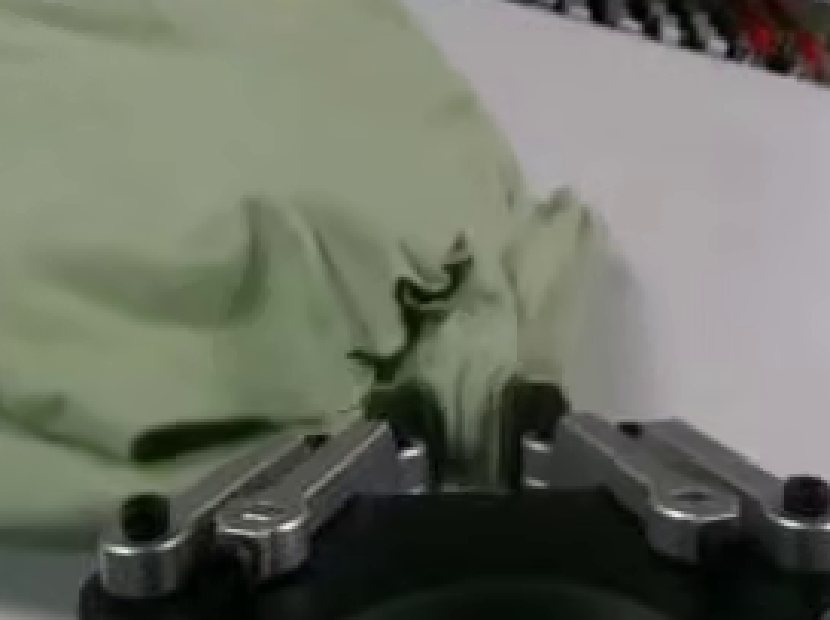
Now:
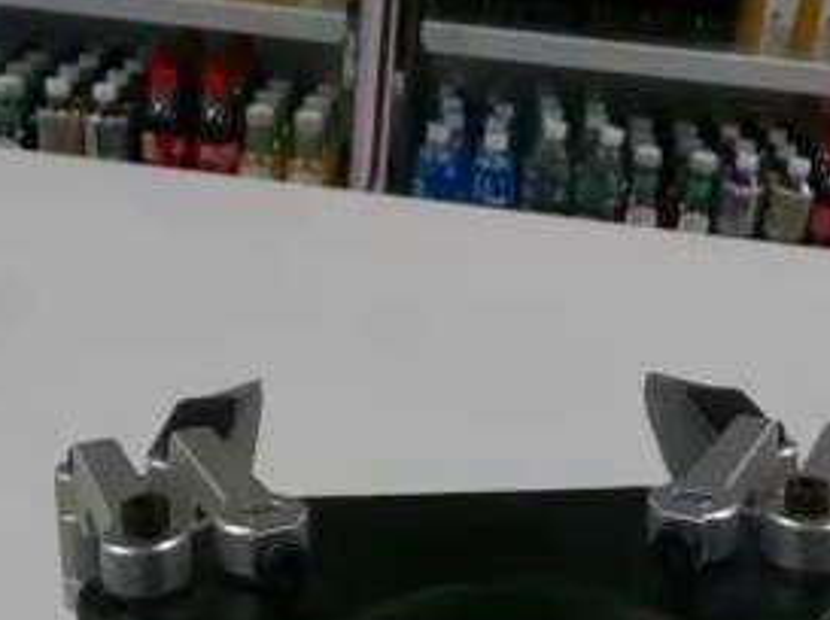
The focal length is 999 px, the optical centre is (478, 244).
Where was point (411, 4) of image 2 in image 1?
out of view
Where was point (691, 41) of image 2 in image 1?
out of view
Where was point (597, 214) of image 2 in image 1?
hidden
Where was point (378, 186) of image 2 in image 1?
hidden
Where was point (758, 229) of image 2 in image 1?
hidden
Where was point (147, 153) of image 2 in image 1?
out of view
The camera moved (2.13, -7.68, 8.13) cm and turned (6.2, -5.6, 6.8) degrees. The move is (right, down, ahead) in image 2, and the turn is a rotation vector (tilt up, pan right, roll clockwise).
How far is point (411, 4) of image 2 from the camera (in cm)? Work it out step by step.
Match in image 1: out of view, so can't triangulate
Depth ≈ 126.2 cm
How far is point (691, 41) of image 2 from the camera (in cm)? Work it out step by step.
Match in image 1: out of view, so can't triangulate
Depth ≈ 135.6 cm
